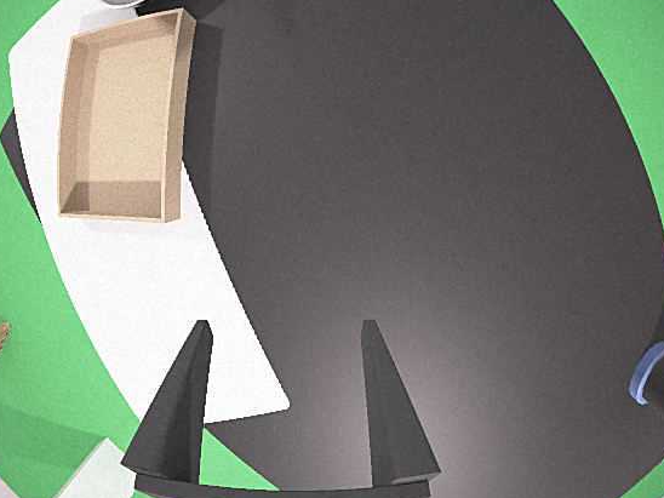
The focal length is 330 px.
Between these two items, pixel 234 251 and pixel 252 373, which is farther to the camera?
pixel 252 373

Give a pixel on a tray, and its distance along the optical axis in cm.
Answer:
(125, 120), 24.4 cm

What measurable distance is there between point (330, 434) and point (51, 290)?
141.4cm

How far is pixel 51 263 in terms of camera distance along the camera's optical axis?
1030 millimetres

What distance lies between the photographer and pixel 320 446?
31.7 centimetres

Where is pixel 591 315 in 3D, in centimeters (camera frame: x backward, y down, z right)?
(-27.8, 7.0, 28.3)

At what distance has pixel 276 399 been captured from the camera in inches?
11.91

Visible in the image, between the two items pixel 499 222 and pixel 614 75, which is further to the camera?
pixel 614 75

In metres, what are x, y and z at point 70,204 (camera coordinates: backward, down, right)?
(-0.253, -0.045, -0.256)

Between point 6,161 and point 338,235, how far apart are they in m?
1.653

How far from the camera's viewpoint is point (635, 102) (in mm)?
828

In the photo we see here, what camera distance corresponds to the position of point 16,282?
1.061 m

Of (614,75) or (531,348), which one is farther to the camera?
(614,75)

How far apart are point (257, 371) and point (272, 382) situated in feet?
0.059

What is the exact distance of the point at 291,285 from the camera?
0.910 feet

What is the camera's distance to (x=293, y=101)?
0.245 meters

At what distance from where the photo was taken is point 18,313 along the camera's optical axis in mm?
1098

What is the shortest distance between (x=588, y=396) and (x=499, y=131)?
0.341 metres
